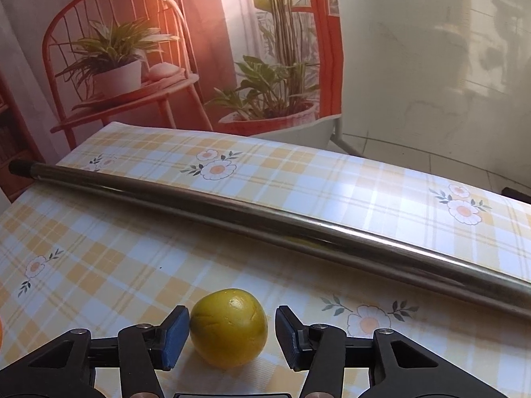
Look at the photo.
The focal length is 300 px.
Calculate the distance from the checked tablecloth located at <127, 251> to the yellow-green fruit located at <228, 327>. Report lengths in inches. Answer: 6.3 inches
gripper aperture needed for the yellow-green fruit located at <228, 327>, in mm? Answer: 39 millimetres
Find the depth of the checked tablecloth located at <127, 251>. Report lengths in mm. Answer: 262 millimetres
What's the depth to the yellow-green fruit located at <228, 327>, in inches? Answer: 5.4 inches
